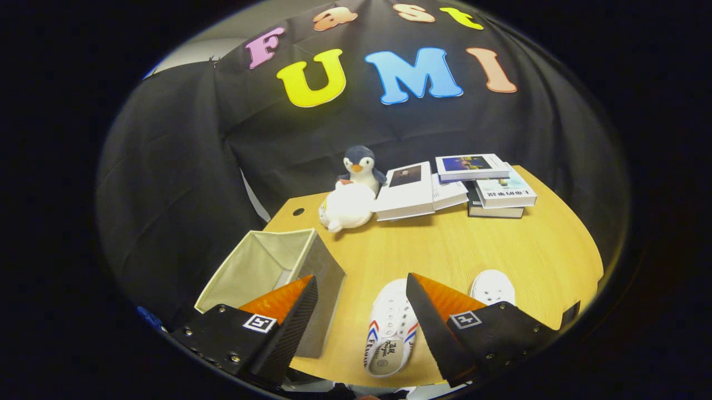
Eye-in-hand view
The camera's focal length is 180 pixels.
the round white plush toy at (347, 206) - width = 16 centimeters
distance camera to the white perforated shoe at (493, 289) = 21 centimeters
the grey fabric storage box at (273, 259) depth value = 43 centimeters
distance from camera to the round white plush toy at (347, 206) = 51 centimeters
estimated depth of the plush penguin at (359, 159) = 56 centimeters
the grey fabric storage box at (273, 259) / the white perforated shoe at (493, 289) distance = 50 centimeters
